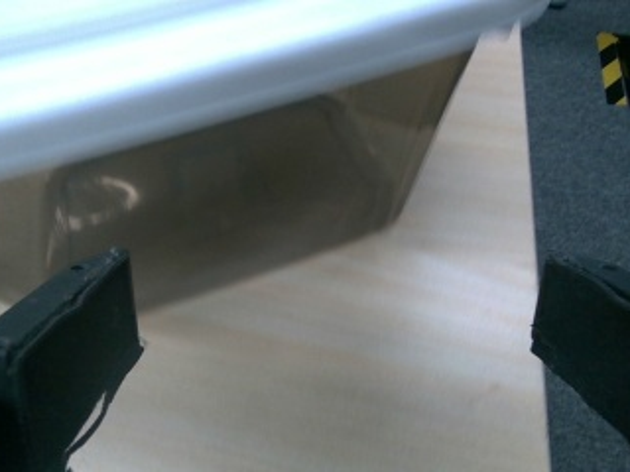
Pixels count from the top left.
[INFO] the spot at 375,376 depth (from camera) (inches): 7.3
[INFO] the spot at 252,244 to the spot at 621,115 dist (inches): 50.9
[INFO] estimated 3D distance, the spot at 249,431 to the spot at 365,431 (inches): 1.9
